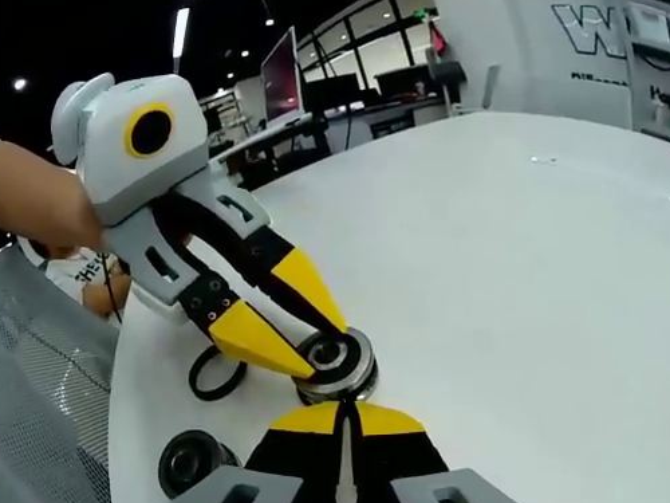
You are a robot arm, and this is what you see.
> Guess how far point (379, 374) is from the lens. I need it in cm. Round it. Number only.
13
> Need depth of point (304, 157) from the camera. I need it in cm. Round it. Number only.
219
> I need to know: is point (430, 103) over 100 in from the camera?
no
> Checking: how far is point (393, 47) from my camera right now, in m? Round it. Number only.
2.71
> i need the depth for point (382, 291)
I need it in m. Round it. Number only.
0.19
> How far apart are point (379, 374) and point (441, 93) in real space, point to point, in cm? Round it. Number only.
245
